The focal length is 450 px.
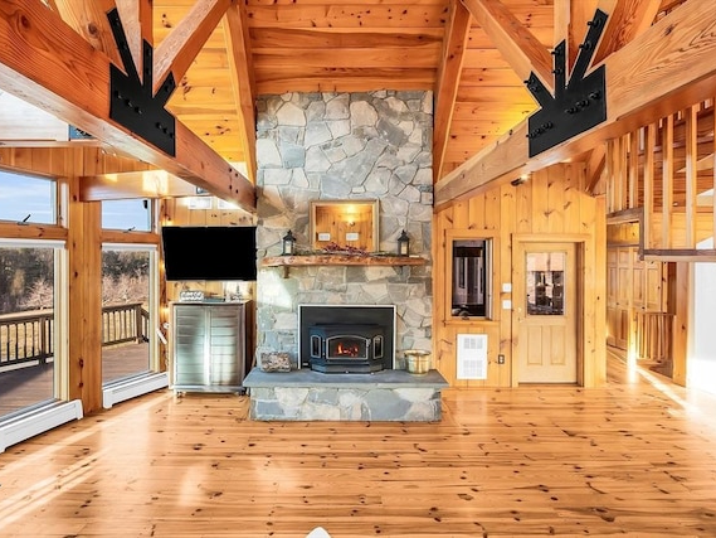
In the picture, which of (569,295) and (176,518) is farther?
(569,295)

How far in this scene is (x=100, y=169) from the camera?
16.7 ft

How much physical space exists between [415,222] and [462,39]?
6.32 ft

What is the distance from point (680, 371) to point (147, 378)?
286 inches

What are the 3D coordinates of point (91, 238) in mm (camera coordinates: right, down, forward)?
(-3033, -342, 4998)

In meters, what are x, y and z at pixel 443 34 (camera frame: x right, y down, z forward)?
(0.87, -2.39, 4.57)

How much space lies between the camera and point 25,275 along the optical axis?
4.52 m

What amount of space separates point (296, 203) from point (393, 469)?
3.04 meters

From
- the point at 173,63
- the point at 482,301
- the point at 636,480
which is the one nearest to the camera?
the point at 173,63

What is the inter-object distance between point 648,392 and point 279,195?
5370 millimetres

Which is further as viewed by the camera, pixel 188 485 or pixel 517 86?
pixel 517 86

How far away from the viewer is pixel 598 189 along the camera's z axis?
5.98 meters

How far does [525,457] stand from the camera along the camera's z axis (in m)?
3.87

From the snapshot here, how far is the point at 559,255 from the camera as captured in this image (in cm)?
629

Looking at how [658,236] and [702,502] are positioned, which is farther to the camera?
[658,236]

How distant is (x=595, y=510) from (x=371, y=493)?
1528mm

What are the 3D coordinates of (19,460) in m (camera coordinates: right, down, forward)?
(-2.86, 1.62, 3.70)

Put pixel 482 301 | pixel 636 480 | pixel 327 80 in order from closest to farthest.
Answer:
pixel 636 480 → pixel 327 80 → pixel 482 301

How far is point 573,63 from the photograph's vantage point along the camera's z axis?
2053 millimetres

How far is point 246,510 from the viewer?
2998 millimetres

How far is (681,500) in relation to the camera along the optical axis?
320 centimetres

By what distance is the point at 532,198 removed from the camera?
242 inches

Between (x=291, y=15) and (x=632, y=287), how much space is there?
7485 millimetres
